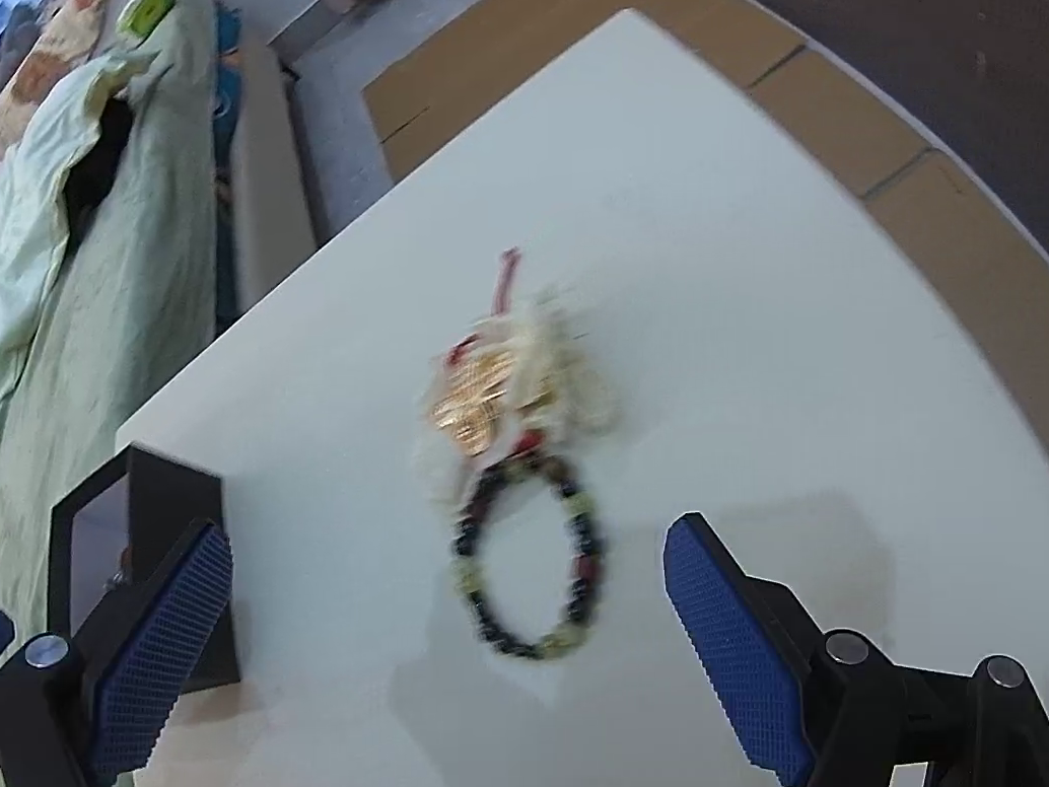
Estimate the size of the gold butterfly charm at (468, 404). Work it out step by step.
Real size ~ 3.8 cm
Opposite edges: (455, 443), (489, 349)
Size in the image = sqrt((489 - 455)**2 + (443 - 349)**2) = 100 px
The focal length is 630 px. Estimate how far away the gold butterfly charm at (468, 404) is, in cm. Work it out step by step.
Distance = focal length * real size / size in the image = 630 * 3.8 / 100 = 23.9 cm
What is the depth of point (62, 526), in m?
0.32
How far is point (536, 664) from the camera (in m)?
0.19
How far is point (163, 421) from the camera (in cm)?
39.0
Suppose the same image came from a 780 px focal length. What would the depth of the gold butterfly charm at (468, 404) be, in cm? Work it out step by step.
Distance = focal length * real size / size in the image = 780 * 3.8 / 100 = 29.6 cm
